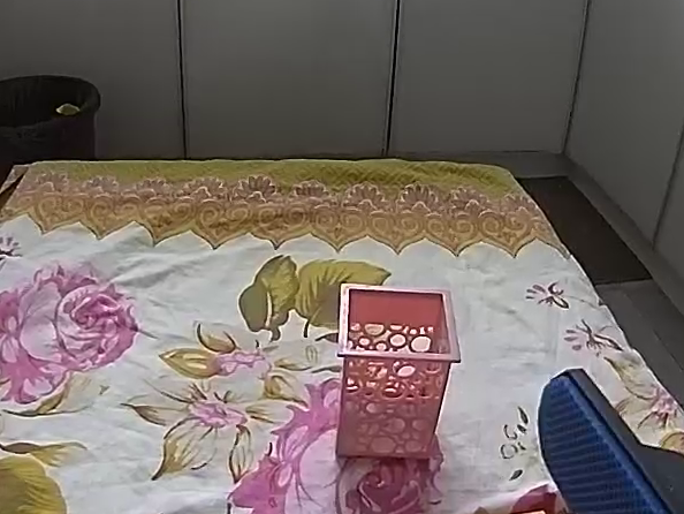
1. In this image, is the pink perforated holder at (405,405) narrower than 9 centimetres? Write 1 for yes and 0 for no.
1
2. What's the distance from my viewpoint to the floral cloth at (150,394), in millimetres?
531 millimetres
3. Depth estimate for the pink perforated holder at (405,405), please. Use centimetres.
45.0 centimetres
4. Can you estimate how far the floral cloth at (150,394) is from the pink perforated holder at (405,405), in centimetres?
19.9 centimetres
